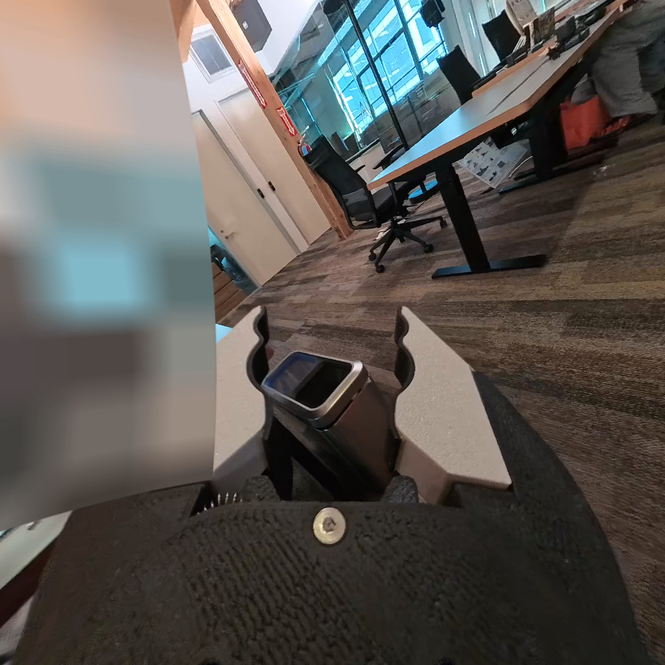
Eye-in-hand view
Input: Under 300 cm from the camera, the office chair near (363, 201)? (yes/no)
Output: yes
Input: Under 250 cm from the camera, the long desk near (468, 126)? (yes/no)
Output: yes
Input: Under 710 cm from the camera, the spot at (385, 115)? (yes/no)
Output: yes
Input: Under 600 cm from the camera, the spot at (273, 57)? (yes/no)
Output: yes
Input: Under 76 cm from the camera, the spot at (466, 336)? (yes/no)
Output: no
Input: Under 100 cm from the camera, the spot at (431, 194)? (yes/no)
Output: no
